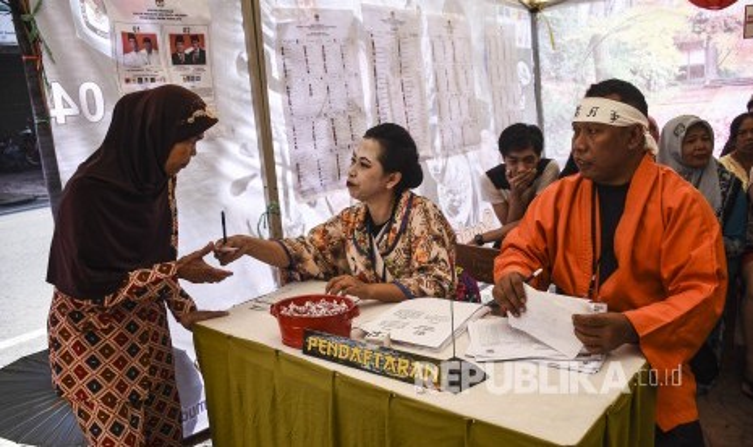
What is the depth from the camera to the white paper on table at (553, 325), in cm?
154.2
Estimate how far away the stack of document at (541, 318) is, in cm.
154.9
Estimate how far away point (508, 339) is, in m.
1.622
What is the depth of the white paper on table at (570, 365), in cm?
147.1
